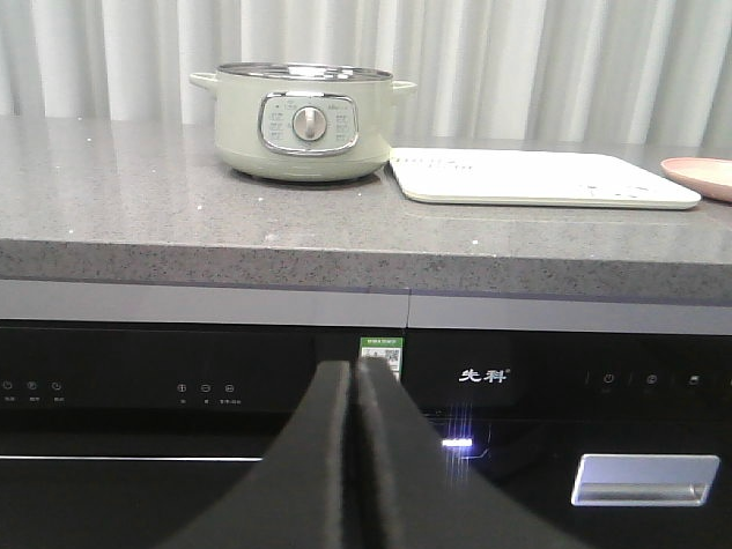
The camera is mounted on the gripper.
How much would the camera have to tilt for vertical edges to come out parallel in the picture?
24°
